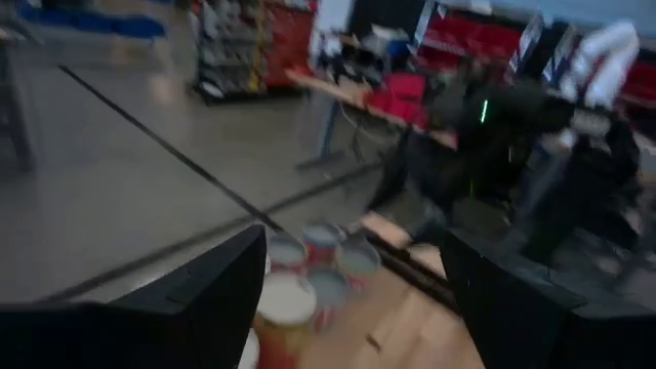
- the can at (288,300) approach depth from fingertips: 18.4 cm
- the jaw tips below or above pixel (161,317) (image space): above
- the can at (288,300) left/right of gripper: left
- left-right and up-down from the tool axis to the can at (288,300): 5.3 cm left, 17.0 cm down
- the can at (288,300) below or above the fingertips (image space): below
